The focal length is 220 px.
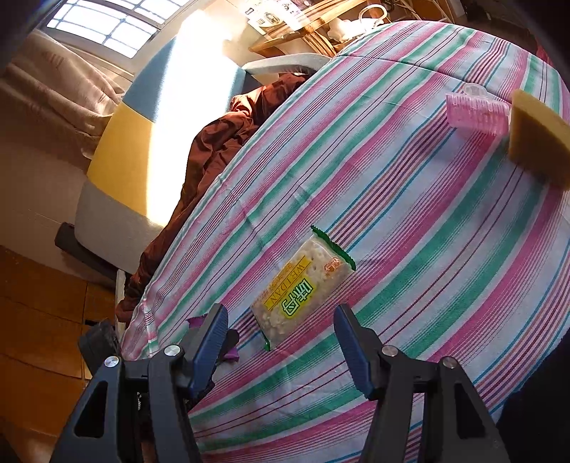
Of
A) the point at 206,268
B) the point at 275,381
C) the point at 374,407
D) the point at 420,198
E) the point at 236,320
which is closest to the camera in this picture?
the point at 374,407

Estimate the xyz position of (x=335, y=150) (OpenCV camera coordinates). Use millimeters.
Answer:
(62, -110, 223)

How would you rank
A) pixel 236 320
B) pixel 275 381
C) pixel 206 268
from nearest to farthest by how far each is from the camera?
pixel 275 381, pixel 236 320, pixel 206 268

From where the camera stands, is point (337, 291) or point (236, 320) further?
point (236, 320)

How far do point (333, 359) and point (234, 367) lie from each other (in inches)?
4.75

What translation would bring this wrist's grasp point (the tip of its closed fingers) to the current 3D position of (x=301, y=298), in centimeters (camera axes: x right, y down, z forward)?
(1.5, 0.3, 4.0)

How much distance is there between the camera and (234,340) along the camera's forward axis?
0.682 feet

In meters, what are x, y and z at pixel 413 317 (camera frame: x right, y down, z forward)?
(0.093, 0.048, 0.127)

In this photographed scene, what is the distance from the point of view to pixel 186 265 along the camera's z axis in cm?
35.3

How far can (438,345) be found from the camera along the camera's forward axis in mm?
107

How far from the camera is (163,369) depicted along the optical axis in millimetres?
63

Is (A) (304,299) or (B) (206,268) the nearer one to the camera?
(A) (304,299)

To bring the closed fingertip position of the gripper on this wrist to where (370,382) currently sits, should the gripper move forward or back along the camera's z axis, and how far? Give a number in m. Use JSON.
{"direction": "back", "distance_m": 0.066}

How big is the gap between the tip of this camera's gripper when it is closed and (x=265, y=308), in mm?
62

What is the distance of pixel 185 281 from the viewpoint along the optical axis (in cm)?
33.8

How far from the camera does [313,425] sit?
5.44 inches

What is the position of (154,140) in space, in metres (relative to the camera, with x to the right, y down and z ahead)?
(-0.497, -0.430, 0.685)

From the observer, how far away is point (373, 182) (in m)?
0.18

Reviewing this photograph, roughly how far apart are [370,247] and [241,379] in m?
0.19

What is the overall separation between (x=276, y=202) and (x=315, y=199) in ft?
0.18

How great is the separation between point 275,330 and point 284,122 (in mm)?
296

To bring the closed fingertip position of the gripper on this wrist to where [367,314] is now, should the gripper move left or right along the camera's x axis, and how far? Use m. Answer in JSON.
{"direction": "right", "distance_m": 0.065}

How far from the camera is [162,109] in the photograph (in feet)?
2.06

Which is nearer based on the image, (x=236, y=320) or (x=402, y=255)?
(x=402, y=255)

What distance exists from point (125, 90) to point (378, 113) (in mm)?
1118

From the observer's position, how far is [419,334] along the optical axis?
120 millimetres

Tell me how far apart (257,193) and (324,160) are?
4.00 inches
